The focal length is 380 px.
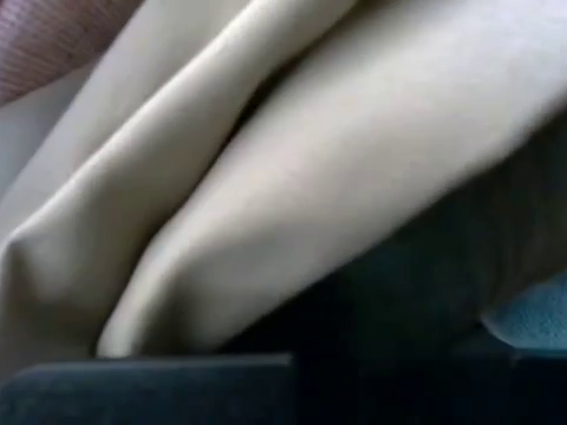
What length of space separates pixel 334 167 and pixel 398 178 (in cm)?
1.1

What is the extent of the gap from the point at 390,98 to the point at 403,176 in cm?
1.3

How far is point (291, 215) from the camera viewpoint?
6.4 cm

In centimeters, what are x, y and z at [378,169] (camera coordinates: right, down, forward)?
(1.6, -0.7, 6.2)

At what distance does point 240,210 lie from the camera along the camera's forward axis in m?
0.066

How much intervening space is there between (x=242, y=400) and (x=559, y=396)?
29 mm

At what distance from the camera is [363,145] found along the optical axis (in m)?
0.063

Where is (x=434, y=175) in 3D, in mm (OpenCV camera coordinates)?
(24, -6, 61)

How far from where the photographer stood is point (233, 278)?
68 millimetres

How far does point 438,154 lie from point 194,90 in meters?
0.045

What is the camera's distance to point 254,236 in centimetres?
6.6

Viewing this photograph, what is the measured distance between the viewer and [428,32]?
0.206ft

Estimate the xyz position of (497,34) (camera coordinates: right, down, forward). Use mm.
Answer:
(34, -28, 59)

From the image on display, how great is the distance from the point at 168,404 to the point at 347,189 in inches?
1.59

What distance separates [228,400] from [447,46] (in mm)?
61

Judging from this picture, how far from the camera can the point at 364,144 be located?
0.063 metres

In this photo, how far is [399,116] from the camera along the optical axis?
0.203ft

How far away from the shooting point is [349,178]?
0.063 meters
